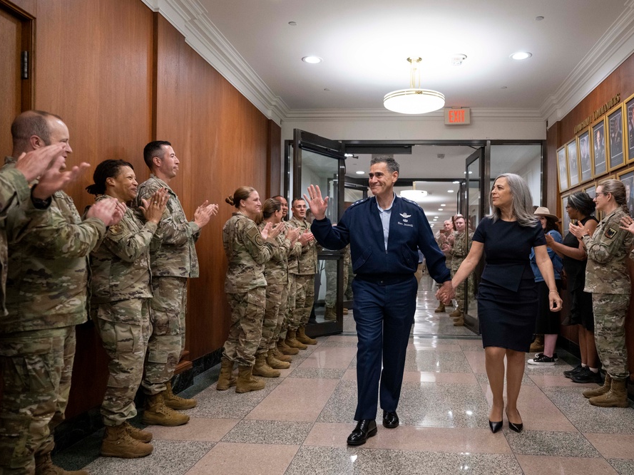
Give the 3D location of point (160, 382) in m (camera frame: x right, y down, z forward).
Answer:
(-0.92, 0.86, 3.01)

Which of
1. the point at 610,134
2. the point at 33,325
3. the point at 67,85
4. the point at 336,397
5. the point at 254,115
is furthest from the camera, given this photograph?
the point at 254,115

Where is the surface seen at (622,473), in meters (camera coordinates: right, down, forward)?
(1.46, 1.12, 2.37)

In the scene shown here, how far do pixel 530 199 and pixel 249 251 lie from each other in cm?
199

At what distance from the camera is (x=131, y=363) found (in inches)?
100

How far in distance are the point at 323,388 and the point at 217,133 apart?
100 inches

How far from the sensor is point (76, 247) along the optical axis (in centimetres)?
195

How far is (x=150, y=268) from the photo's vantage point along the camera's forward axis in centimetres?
280

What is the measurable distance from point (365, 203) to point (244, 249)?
1.22 metres

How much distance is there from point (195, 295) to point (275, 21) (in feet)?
8.02

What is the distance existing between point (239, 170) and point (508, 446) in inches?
151

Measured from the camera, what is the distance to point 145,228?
2.63 meters

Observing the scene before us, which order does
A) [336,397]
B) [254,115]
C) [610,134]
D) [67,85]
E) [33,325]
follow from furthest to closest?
1. [254,115]
2. [610,134]
3. [336,397]
4. [67,85]
5. [33,325]

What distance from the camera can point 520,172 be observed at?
997 centimetres

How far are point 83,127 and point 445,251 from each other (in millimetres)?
7679

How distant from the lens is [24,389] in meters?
1.90

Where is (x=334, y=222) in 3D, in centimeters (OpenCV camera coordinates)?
(24, -20, 673)

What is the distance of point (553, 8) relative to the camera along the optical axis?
155 inches

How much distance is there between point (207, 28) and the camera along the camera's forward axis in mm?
4405

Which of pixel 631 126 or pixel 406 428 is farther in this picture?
pixel 631 126

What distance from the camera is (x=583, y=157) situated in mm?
5302

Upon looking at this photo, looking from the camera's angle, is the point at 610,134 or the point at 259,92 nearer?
the point at 610,134

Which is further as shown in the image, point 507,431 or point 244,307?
point 244,307
